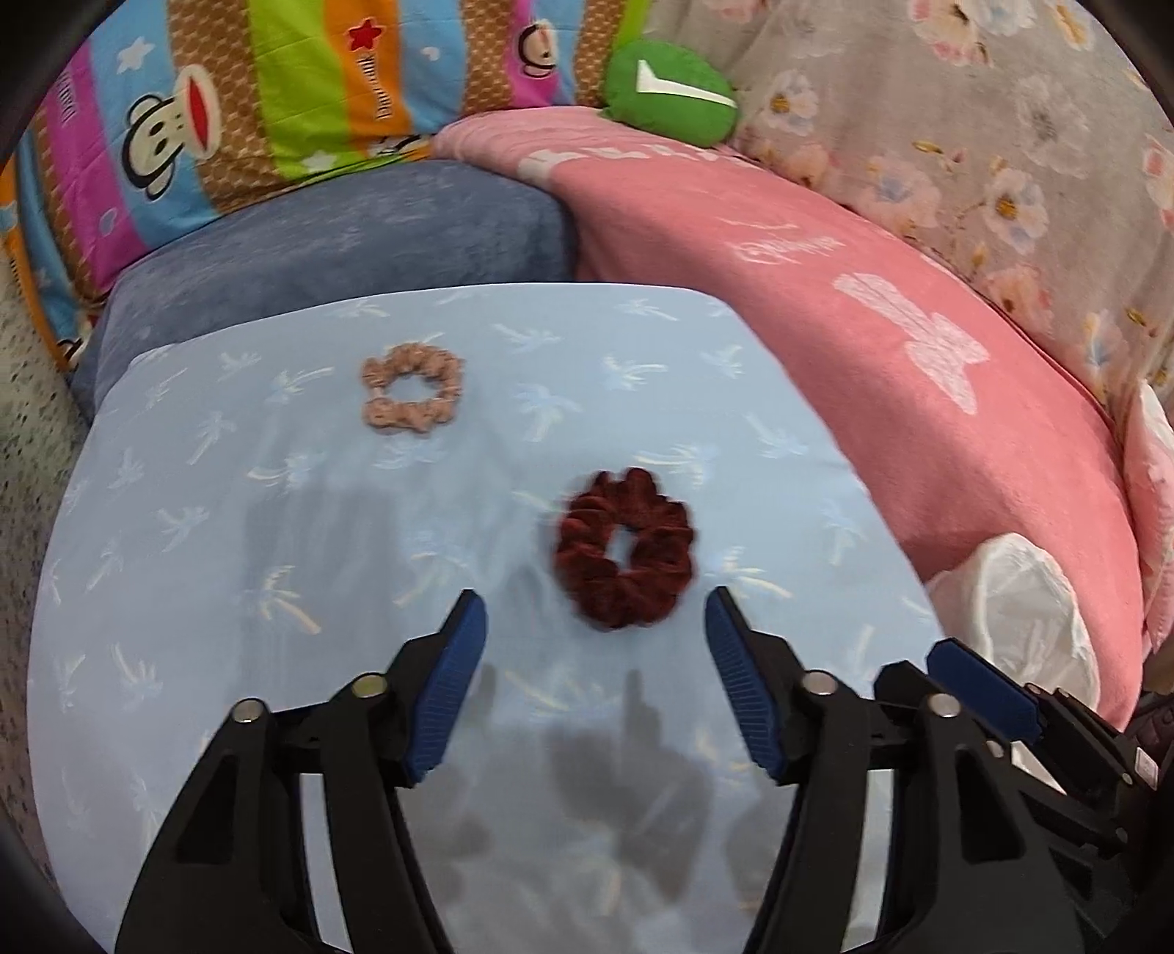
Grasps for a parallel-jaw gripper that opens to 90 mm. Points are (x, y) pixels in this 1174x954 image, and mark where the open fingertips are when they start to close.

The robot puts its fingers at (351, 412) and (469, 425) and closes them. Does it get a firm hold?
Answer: Yes

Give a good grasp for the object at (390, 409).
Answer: [[359, 373], [464, 407]]

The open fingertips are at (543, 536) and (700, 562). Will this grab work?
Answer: Yes

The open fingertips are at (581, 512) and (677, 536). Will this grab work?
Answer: No

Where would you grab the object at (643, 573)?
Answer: [[538, 534], [705, 562]]

